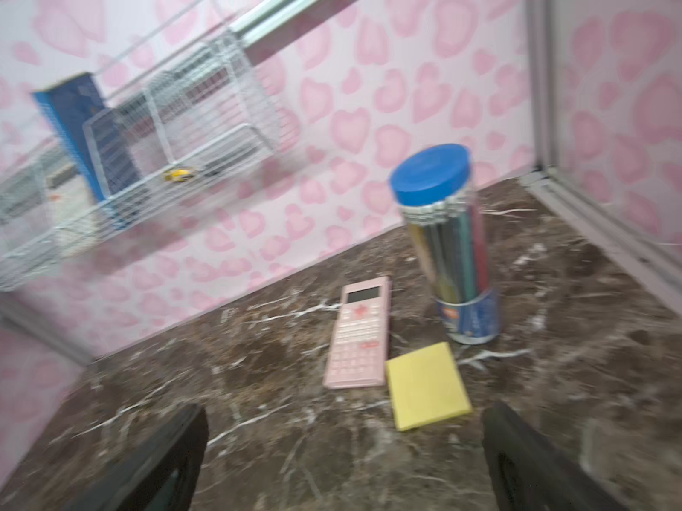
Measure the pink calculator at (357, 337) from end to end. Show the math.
Real span ≈ 15.7 cm
Opposite edges: (354, 387), (362, 282)
Span in pixels = √((362 − 354)² + (387 − 282)²) = 105 px
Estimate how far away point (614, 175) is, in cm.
39.5
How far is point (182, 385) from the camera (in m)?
0.531
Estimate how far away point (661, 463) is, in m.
0.209
